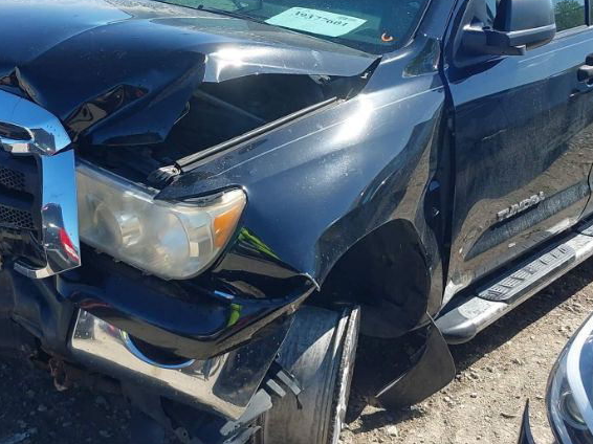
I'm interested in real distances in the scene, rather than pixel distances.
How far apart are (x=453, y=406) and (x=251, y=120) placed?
1.63 m

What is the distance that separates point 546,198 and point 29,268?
2308 millimetres

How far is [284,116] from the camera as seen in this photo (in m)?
2.65

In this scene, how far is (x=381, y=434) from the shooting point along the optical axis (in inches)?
134

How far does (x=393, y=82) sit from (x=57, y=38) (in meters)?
1.09

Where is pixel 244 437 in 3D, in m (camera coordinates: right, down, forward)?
(-0.15, 0.62, 2.60)

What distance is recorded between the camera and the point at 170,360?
2362mm

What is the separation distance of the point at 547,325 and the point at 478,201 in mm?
1327

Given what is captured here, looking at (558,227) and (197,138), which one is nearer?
(197,138)

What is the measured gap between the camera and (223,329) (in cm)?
232

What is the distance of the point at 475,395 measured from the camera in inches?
147

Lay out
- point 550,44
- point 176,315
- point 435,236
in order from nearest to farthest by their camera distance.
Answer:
point 176,315, point 435,236, point 550,44

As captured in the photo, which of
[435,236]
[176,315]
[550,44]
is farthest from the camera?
[550,44]

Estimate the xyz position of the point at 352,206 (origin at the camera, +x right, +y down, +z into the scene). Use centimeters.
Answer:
(16, -5, 261)

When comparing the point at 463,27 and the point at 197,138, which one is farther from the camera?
the point at 463,27

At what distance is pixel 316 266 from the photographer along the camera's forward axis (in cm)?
247

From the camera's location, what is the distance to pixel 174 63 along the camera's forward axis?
240 cm

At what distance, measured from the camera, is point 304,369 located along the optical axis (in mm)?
2855

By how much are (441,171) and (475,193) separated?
0.86ft

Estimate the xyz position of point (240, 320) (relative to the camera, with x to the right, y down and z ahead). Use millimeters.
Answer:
(-147, 257, 2344)

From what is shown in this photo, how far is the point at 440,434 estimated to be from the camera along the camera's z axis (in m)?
3.46

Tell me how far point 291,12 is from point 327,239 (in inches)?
45.9
